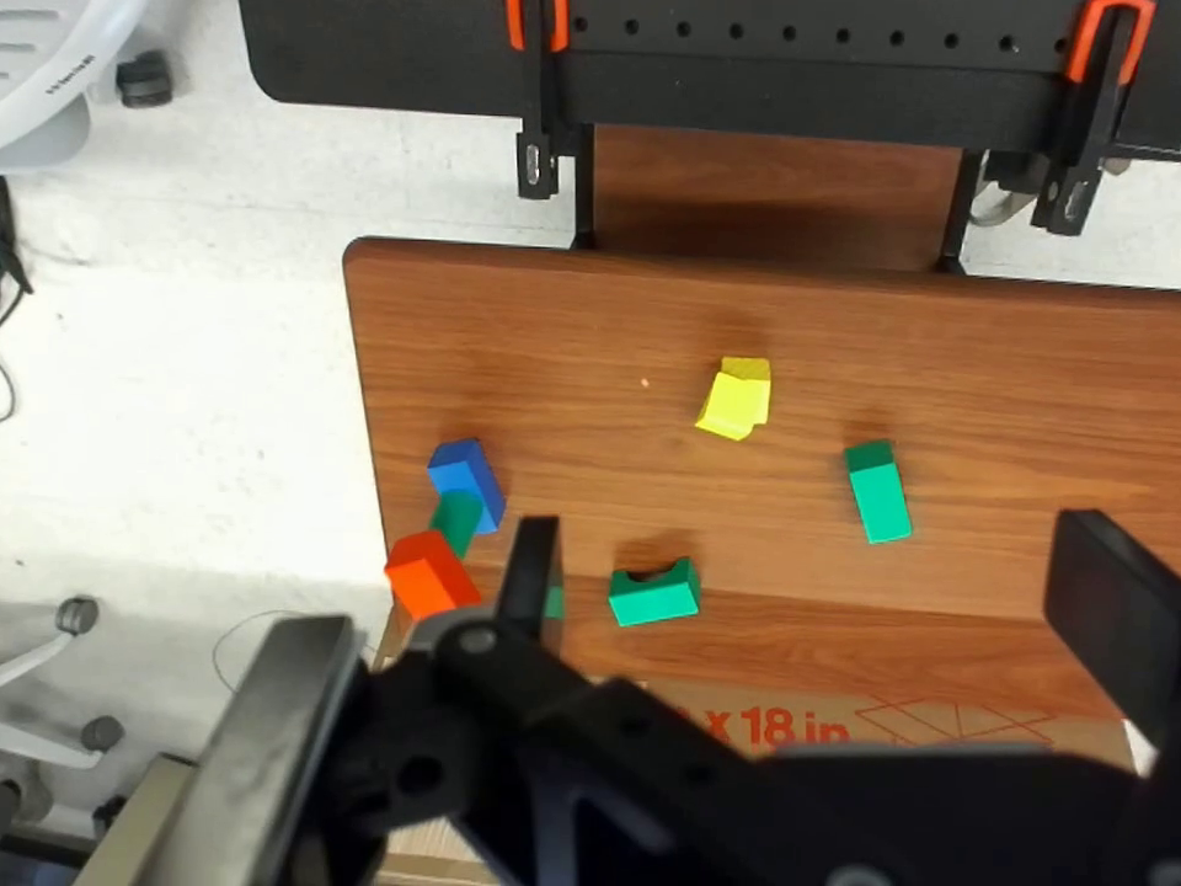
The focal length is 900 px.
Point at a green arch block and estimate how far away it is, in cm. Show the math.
Pixel: (656, 593)
Edges: (608, 602), (701, 584)
Size in pixels = √((701 - 608)² + (602 - 584)²) = 95 px
Physical size ≈ 6.8 cm
Depth = focal length · physical size / size in pixels = 900 · 6.8 / 95 = 64.4 cm
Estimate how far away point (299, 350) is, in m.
1.429
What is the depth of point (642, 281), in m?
0.538
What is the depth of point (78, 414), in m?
1.551
